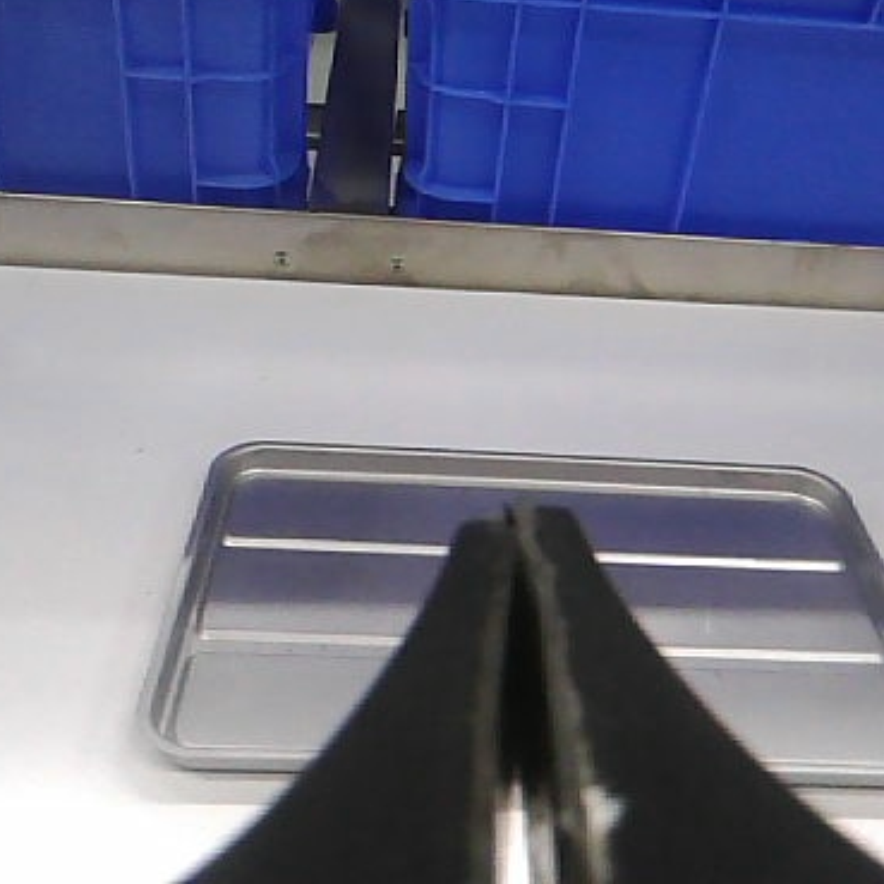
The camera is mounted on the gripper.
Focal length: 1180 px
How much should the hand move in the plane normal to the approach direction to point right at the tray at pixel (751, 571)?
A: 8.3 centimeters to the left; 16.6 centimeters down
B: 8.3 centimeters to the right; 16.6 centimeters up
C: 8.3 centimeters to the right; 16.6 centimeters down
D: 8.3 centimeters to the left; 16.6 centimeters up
C

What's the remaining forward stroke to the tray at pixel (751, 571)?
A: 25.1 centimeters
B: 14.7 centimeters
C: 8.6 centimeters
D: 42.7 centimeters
A

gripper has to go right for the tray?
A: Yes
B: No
A

